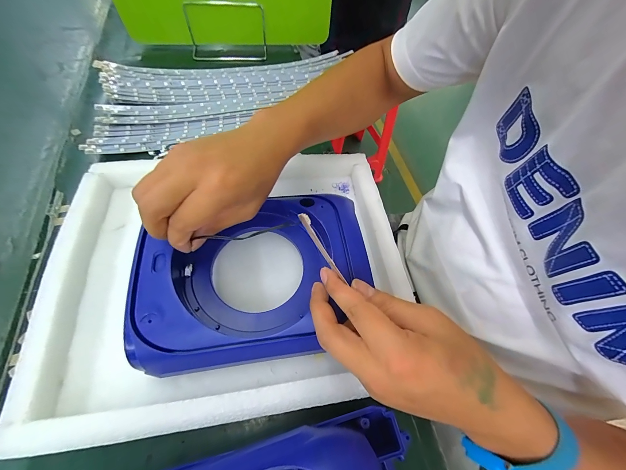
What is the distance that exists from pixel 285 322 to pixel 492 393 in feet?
0.54

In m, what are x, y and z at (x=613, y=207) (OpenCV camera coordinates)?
(0.206, -0.019, 0.182)

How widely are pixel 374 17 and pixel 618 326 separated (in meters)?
0.93

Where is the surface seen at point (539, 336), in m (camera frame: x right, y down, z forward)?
(0.250, 0.112, 0.291)

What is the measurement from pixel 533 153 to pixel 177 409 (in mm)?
376

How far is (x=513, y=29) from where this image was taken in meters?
0.22

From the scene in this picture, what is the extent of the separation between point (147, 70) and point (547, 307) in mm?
693

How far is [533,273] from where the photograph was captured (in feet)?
0.87

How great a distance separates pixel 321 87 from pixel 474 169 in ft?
0.68

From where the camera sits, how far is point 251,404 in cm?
21.8

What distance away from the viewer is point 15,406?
0.21 m

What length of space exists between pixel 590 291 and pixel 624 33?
0.18 metres

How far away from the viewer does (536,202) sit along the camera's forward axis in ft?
0.81

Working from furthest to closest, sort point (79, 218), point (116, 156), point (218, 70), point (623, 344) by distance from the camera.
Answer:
point (218, 70), point (116, 156), point (79, 218), point (623, 344)

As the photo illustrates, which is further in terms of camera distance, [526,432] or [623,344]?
[623,344]

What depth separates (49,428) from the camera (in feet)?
0.66

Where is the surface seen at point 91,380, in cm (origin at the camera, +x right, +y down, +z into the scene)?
(-19.8, 13.0, 23.7)

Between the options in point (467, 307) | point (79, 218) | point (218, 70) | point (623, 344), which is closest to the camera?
point (623, 344)

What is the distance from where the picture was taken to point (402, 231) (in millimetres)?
493

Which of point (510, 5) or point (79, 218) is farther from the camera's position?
point (79, 218)

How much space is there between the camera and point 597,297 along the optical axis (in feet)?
0.68

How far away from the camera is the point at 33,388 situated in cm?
21.4

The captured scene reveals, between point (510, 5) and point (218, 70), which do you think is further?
point (218, 70)
